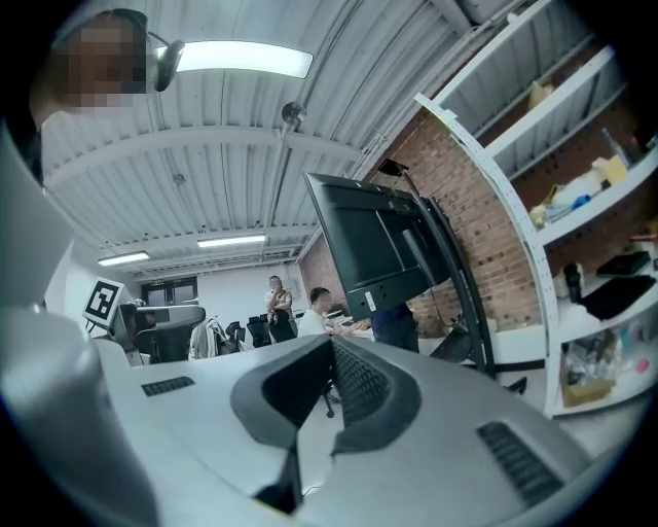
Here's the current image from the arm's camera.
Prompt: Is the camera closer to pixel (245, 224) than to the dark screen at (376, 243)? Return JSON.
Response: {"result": false}

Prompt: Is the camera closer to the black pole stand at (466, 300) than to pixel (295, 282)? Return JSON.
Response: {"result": true}

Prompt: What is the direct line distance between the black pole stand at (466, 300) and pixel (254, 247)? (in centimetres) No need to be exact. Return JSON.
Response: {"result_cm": 401}

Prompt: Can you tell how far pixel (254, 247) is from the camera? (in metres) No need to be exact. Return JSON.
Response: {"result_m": 3.66}

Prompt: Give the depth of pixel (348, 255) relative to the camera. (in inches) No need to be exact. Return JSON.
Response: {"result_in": 22}

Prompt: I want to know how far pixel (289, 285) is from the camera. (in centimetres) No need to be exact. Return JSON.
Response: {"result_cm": 444}

